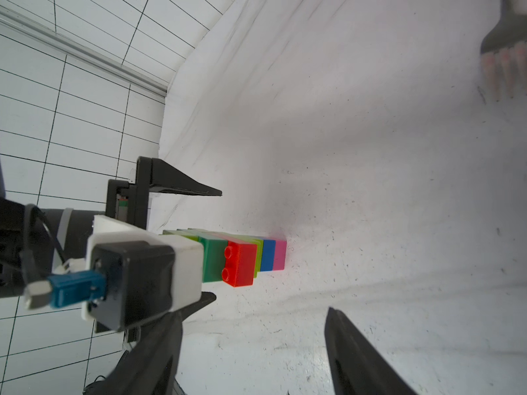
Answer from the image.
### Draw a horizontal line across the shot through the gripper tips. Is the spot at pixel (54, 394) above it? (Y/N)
N.

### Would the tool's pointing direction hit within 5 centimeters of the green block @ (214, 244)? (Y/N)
Y

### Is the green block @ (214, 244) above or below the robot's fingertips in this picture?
The green block @ (214, 244) appears above the robot's fingertips in the picture.

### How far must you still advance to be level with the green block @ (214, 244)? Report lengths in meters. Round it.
0.08 meters more.

